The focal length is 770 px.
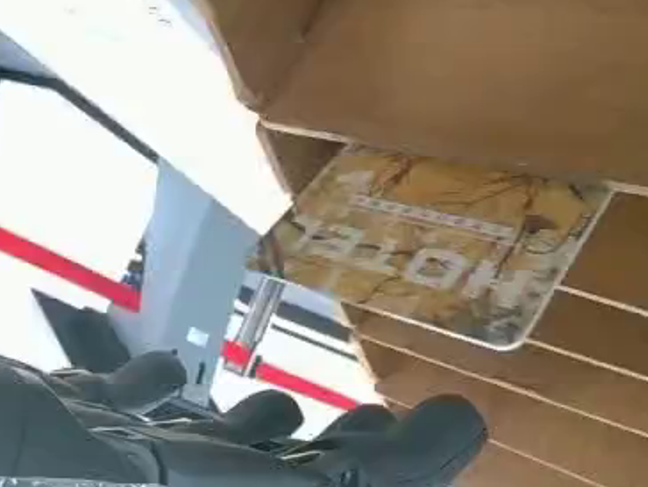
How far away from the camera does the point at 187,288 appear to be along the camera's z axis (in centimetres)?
147.9

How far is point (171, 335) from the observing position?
145.8cm

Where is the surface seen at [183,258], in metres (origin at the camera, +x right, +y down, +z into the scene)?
(-0.275, 0.029, 1.482)

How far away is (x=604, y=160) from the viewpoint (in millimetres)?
131

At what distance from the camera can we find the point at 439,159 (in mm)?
147

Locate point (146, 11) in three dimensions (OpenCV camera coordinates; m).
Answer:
(-0.064, -0.083, 0.270)

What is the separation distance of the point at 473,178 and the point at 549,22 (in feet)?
0.113

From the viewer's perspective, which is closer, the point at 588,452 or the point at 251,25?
the point at 251,25

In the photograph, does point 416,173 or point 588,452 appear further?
point 588,452

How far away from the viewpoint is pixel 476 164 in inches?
5.63

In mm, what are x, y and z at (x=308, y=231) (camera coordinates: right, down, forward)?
(-3, -2, 143)

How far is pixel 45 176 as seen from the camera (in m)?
3.269

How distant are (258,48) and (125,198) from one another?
10.924ft

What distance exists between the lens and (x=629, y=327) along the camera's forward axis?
171 millimetres

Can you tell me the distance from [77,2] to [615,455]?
239mm

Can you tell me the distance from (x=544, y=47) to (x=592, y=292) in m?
0.047

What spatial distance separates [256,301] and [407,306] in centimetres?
194.5

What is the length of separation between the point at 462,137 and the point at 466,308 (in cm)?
3.9

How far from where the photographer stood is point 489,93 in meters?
0.147

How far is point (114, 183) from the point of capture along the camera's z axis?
3363mm
